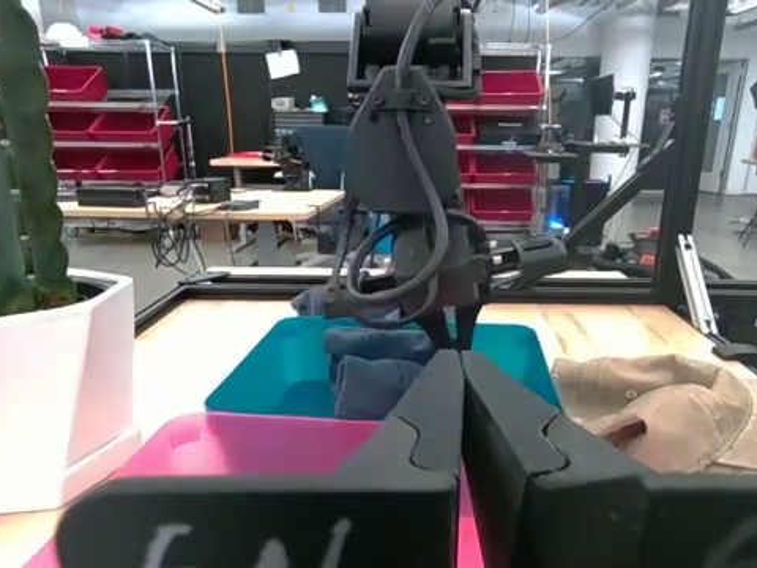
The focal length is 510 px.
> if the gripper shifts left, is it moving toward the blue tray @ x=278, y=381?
yes
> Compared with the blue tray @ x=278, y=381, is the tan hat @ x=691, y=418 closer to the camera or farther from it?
closer
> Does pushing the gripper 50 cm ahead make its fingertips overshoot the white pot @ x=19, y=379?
yes
